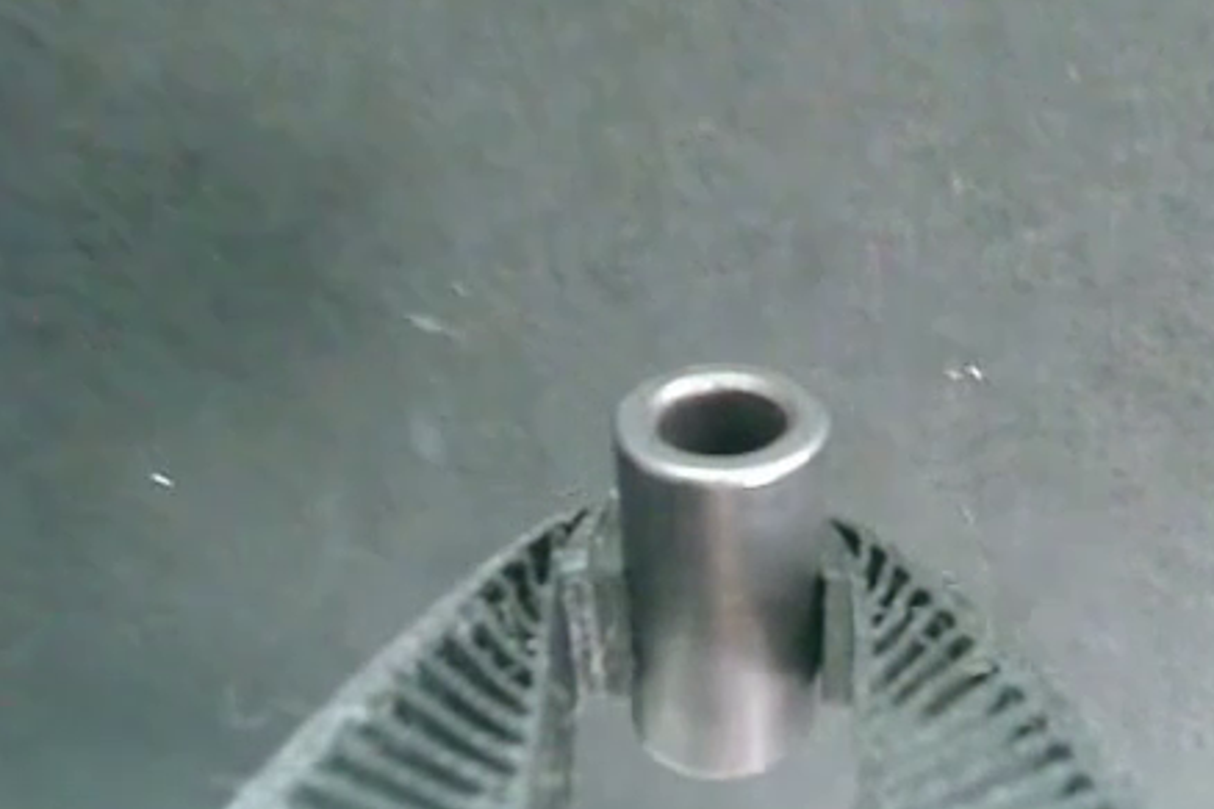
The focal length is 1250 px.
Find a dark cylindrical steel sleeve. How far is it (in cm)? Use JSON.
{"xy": [688, 572], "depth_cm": 11.4}
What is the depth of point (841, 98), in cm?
22.3
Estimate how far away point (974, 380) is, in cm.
22.6
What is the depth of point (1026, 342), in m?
0.229
